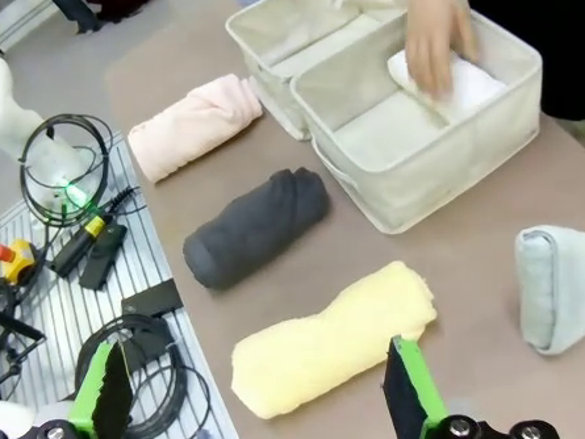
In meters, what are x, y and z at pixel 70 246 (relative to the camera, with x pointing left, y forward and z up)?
(0.483, 0.962, -0.061)

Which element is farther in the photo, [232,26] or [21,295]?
[21,295]

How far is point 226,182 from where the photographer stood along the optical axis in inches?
29.78

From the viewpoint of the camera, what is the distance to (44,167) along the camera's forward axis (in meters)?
0.96

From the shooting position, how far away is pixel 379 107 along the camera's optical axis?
0.73 meters

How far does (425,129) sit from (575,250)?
1.171ft

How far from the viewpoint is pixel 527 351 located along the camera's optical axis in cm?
48.7

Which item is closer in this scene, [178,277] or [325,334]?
[325,334]

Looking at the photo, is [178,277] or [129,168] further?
[129,168]

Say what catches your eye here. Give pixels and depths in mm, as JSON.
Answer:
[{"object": "yellow roll", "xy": [338, 338], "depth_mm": 495}]

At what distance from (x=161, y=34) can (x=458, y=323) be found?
37.40 inches

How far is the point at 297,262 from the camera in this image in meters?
0.64

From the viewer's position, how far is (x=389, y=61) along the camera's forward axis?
68.6 cm

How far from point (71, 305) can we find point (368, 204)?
0.67 meters

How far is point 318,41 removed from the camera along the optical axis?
2.820 ft

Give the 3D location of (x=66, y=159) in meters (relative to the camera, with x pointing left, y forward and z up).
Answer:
(0.513, 0.996, 0.135)

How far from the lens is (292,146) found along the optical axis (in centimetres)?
75.1

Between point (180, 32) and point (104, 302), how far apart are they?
648 millimetres
